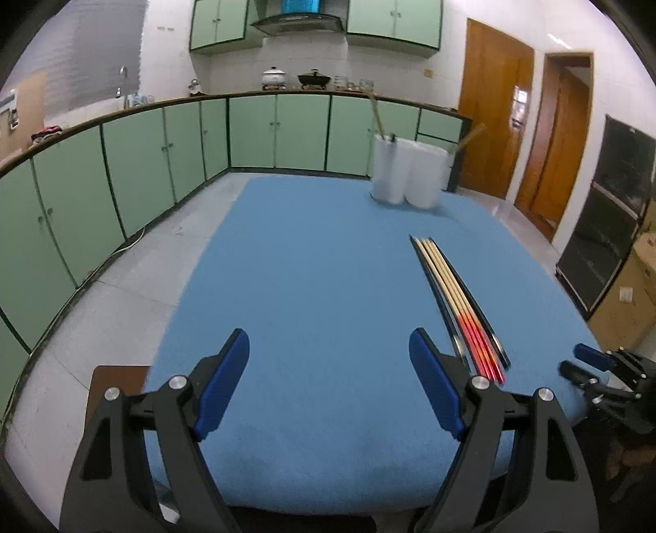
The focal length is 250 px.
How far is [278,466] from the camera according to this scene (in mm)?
127

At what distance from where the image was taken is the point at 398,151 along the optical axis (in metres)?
0.406

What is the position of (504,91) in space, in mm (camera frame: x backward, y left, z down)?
(-1688, -1873, -1904)

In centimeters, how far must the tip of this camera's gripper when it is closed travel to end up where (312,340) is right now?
9.1

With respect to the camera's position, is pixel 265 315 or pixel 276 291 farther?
pixel 276 291

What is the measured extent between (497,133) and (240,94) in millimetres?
2643

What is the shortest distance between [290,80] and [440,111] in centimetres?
150.6

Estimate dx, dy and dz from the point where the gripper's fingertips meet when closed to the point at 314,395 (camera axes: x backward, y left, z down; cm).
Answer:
(-4.5, 1.1, 6.1)

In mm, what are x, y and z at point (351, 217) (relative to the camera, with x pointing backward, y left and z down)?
(-408, -36, -85)

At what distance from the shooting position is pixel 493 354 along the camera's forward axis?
0.661 ft

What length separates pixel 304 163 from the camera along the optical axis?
2089mm

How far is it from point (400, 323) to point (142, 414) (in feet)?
0.742

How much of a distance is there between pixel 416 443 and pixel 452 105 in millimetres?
2816

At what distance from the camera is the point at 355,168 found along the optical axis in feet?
6.751

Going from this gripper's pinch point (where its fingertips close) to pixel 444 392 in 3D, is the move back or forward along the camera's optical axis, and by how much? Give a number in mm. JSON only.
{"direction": "back", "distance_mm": 59}

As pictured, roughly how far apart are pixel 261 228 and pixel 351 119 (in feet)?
6.109

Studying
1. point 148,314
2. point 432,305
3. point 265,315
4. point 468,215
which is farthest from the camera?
point 148,314

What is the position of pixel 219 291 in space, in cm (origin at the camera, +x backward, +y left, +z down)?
(-25.3, 11.9, 2.5)

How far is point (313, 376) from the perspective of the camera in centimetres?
18.8

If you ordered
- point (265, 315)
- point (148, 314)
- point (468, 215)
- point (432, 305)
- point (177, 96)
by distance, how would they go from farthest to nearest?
1. point (177, 96)
2. point (148, 314)
3. point (468, 215)
4. point (432, 305)
5. point (265, 315)

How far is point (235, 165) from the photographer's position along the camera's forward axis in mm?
2152

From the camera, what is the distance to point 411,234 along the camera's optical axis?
383 mm

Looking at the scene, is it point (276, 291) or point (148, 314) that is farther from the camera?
point (148, 314)

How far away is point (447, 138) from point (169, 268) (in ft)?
7.168

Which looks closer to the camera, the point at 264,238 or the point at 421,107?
the point at 264,238

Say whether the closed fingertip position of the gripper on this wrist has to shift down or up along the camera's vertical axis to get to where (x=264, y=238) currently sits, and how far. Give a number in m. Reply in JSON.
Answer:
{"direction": "up", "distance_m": 0.078}

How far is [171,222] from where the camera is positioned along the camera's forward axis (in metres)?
1.371
